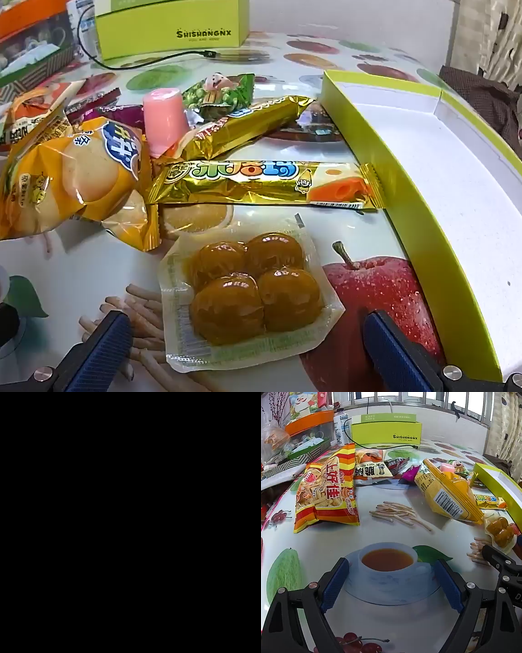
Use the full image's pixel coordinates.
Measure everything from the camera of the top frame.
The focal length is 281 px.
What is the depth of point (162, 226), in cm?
14.9
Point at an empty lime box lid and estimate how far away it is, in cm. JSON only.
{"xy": [398, 196], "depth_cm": 13.5}
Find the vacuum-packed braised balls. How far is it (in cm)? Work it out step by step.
Pixel: (250, 294)
Opposite edges: (218, 278), (235, 344)
Apparent size = sqrt((235 - 218)**2 + (344 - 278)**2) = 68 px
Real size ~ 2.7 cm
Depth = focal length * real size / apparent size = 281 * 2.7 / 68 = 11.2 cm
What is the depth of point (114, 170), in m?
0.118
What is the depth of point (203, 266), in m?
0.116
